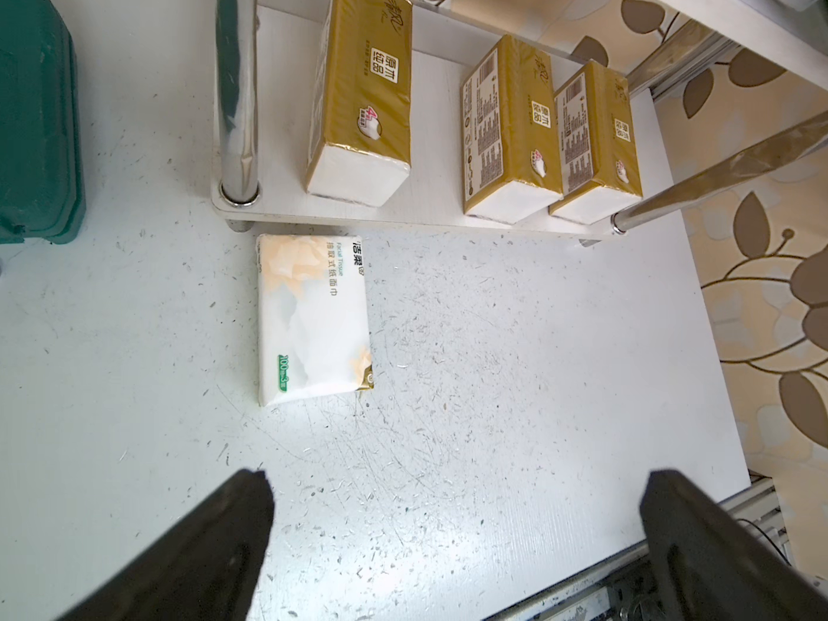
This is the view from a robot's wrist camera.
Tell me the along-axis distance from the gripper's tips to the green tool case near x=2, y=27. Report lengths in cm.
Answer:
That'd be 26.1 centimetres.
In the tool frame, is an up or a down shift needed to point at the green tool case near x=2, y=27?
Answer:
The gripper should go up.
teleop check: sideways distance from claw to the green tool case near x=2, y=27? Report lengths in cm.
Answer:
32.4 centimetres to the left, roughly.
